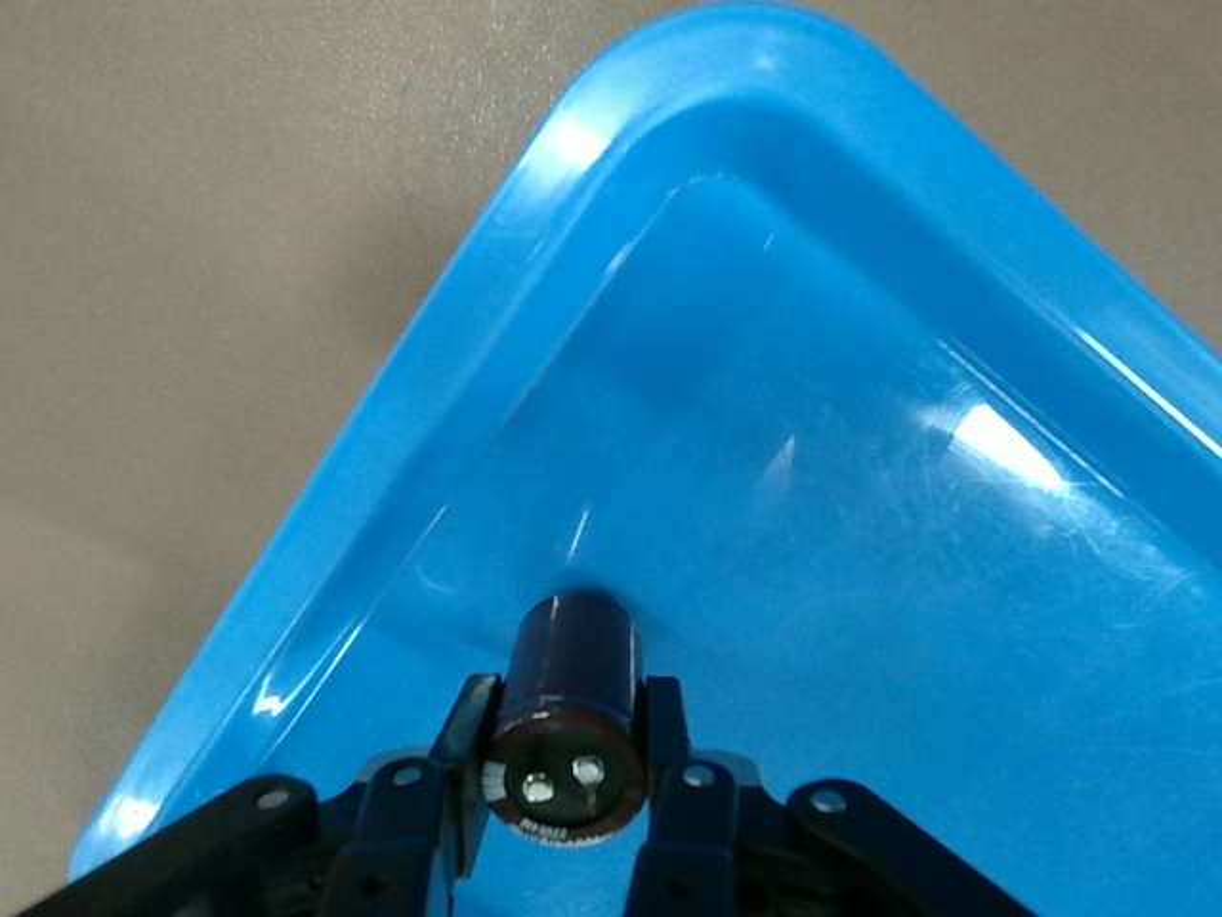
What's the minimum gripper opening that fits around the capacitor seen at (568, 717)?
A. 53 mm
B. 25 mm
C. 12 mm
B
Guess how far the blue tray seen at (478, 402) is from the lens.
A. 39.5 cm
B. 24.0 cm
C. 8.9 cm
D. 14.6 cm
D
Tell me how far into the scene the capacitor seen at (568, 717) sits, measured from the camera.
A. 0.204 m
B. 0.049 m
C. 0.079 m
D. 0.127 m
D
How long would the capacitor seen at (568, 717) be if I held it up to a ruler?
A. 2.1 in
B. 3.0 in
A
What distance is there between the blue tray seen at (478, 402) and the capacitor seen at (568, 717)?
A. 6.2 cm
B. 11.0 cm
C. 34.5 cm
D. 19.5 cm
A
